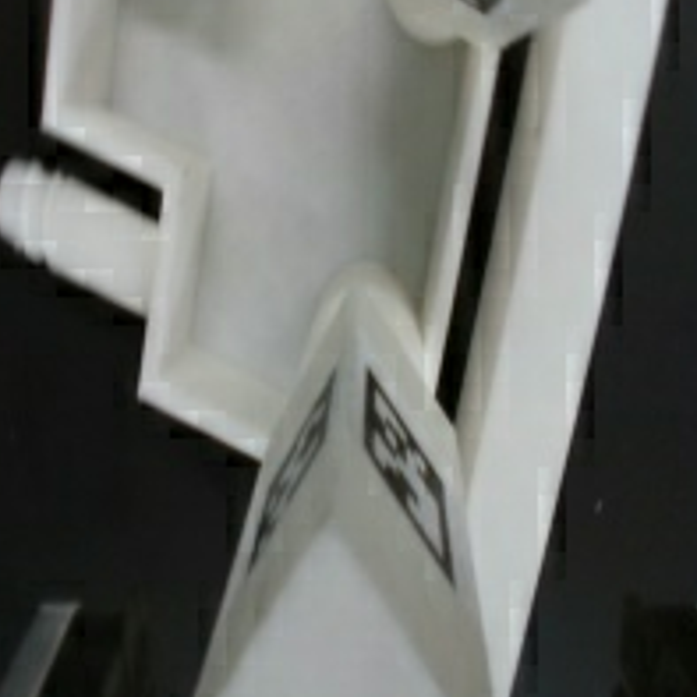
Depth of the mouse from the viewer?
I can't spot any mouse.
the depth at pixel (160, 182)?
It's roughly 133 mm from the lens.
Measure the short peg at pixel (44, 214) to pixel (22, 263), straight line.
The distance is about 29 mm.
